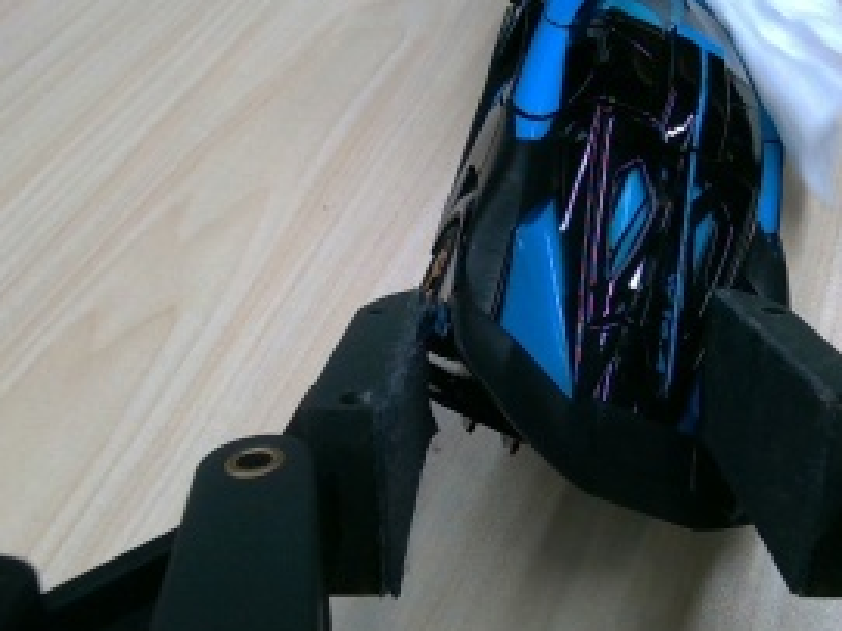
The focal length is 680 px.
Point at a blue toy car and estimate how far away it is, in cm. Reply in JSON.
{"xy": [613, 216], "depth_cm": 9.6}
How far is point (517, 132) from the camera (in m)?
0.099
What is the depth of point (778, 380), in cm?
7.5
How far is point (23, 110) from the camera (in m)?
0.230
